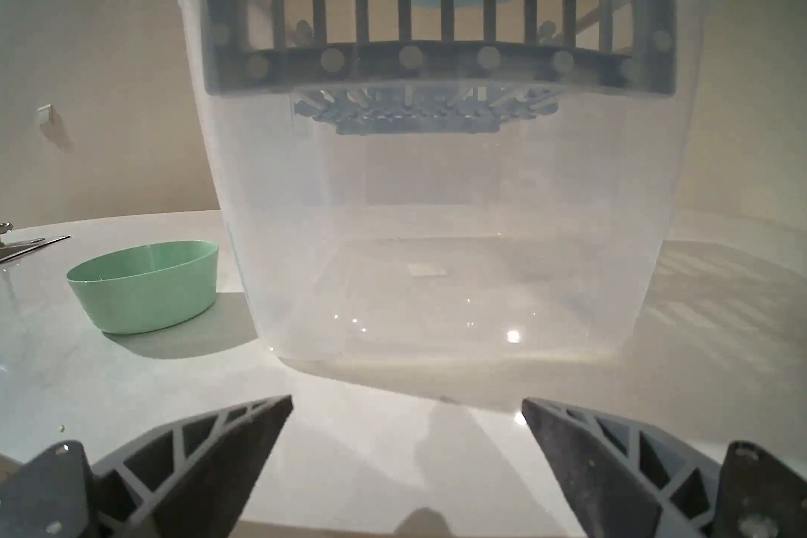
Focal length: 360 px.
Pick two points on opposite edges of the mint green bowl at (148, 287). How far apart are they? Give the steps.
Actual span ≈ 9.9 cm
Edges: (79, 302), (216, 274)
Span in pixels = √((216 - 79)² + (302 - 274)²) = 140 px
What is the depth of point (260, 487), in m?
0.130
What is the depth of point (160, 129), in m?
1.078
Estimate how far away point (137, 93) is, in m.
1.030
